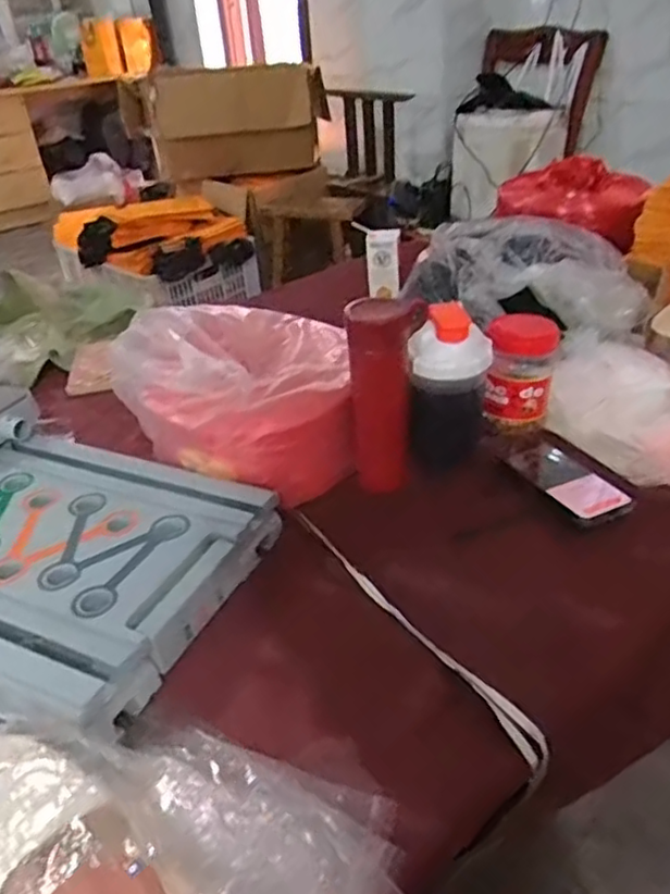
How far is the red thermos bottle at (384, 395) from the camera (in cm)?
76.4
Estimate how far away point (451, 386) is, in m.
0.744
